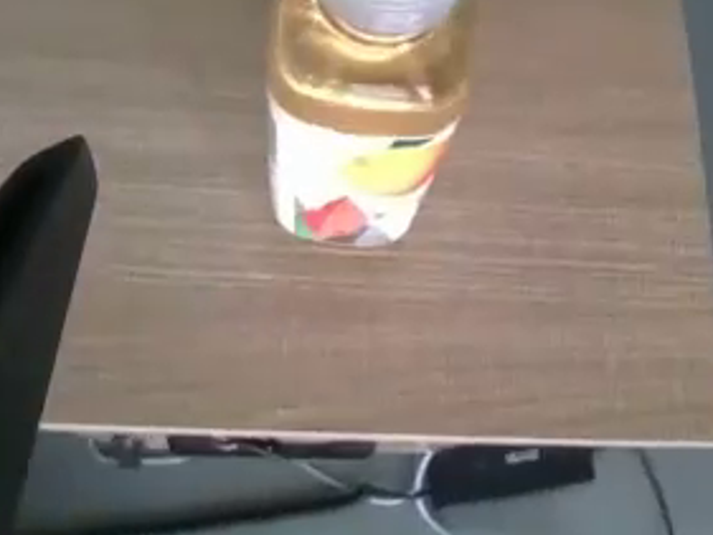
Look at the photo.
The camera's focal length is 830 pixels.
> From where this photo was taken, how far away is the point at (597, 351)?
35 centimeters
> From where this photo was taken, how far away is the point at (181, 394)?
33 centimeters
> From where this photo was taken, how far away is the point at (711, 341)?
36 centimeters
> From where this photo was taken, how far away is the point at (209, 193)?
35 centimeters
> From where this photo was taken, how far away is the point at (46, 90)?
35 centimeters
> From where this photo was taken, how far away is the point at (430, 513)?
103 centimeters
